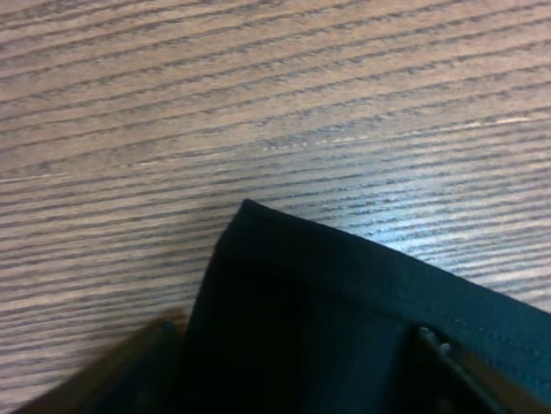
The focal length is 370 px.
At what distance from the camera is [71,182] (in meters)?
0.113

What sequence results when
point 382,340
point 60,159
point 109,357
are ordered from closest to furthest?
point 109,357, point 382,340, point 60,159

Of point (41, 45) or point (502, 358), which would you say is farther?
point (41, 45)

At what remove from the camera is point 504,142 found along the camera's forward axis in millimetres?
108

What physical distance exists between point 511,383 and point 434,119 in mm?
76

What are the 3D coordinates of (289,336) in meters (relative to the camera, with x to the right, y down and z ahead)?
(0.004, 0.033, 0.097)

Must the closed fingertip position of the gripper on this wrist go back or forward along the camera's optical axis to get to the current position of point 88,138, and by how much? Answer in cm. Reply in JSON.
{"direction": "forward", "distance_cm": 2.1}

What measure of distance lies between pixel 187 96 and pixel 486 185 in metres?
0.094

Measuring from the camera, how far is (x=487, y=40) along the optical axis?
0.115 meters

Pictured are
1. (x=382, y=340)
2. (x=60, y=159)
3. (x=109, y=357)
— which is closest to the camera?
(x=109, y=357)

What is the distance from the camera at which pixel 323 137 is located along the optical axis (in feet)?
0.365

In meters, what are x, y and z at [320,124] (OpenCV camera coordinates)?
(0.014, -0.025, 0.112)

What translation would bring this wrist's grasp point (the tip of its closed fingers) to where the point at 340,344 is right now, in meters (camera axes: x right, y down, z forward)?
(0.012, 0.001, 0.000)

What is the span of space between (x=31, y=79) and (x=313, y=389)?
4.94 inches

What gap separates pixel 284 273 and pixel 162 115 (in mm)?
61

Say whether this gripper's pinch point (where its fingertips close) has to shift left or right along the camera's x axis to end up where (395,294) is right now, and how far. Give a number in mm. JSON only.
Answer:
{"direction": "right", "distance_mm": 27}

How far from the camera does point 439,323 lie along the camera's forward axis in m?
0.094

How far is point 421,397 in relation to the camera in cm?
8.7

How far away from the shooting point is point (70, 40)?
0.124 meters

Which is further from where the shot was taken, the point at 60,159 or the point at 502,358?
the point at 60,159

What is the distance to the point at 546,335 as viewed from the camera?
9.2cm

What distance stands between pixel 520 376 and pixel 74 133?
14.2 centimetres

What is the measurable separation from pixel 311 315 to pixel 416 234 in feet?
0.122

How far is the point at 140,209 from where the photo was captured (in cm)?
11.0

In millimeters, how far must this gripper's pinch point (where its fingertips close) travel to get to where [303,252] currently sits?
23

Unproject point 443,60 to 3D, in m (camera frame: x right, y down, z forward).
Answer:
(0.053, -0.046, 0.115)

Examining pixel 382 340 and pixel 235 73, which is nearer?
pixel 382 340
